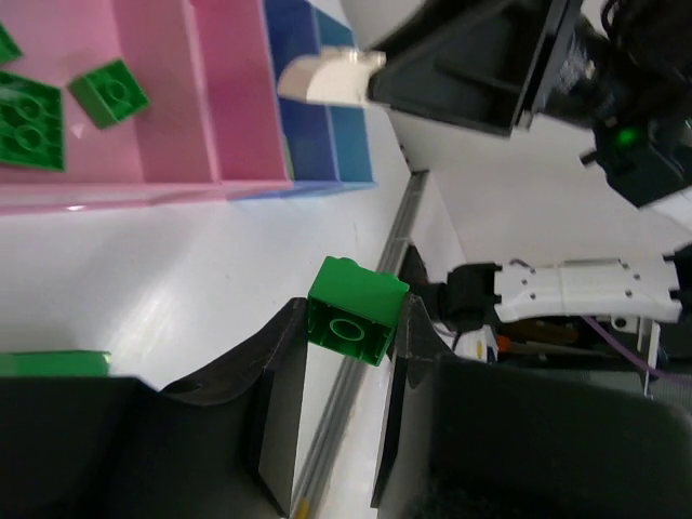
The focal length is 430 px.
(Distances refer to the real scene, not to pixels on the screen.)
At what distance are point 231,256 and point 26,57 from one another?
0.190 meters

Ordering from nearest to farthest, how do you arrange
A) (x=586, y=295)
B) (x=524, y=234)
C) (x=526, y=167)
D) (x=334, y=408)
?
(x=334, y=408) < (x=586, y=295) < (x=526, y=167) < (x=524, y=234)

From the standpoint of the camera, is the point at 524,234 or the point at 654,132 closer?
the point at 654,132

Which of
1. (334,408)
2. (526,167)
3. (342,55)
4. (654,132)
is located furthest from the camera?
(526,167)

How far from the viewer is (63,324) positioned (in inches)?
9.85

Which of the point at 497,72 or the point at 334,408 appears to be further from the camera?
the point at 497,72

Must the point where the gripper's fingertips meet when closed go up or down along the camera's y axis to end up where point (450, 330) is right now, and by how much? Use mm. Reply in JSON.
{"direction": "down", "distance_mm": 78}

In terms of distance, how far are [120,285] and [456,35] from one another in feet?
0.828

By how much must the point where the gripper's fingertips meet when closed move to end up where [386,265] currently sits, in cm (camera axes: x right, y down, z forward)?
(6.6, -1.4, 47.8)

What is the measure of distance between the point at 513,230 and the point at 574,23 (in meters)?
0.666

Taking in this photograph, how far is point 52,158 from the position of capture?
235mm

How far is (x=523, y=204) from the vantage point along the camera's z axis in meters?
0.796

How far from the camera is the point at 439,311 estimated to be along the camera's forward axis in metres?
0.607

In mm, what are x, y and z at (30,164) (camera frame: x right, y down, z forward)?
(-169, -53, 224)

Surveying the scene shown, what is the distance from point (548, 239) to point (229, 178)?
693 millimetres

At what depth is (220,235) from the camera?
0.360 meters

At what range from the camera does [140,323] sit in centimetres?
29.2

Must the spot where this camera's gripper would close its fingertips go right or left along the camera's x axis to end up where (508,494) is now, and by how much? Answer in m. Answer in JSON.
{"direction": "right", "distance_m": 0.017}

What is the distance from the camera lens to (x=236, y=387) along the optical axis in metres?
0.074

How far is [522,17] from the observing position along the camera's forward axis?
8.19 inches

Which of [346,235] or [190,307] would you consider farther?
[346,235]

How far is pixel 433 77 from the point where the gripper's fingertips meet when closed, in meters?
0.130

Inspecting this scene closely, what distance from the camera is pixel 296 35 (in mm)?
390

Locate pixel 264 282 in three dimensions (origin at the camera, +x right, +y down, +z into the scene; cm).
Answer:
(-7.7, 1.8, 40.3)

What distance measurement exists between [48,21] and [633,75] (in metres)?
0.368

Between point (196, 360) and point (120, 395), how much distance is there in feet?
1.040

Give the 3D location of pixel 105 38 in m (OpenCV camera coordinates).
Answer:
(-0.163, -0.152, 0.284)
